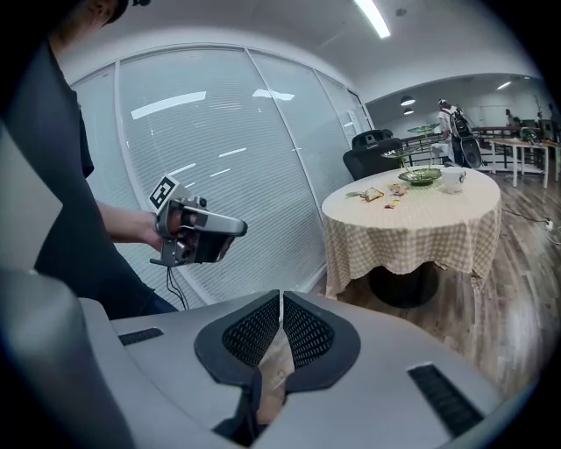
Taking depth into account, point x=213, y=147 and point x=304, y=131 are 84.1 cm apart.
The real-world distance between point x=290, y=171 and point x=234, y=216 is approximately 55.5 cm.
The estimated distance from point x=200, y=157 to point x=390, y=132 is 153.6 cm.
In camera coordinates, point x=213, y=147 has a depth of 65.6 cm.
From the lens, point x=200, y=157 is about 62.0 cm away.
